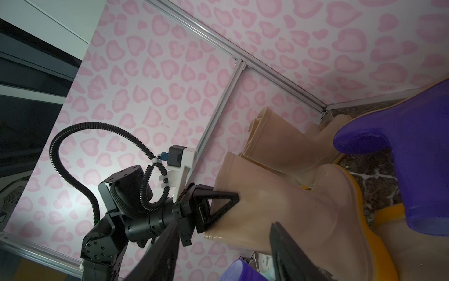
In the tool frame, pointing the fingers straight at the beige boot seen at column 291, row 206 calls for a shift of 11.7 cm to the right and 12.6 cm down.
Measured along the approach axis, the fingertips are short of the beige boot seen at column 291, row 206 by 13.2 cm.
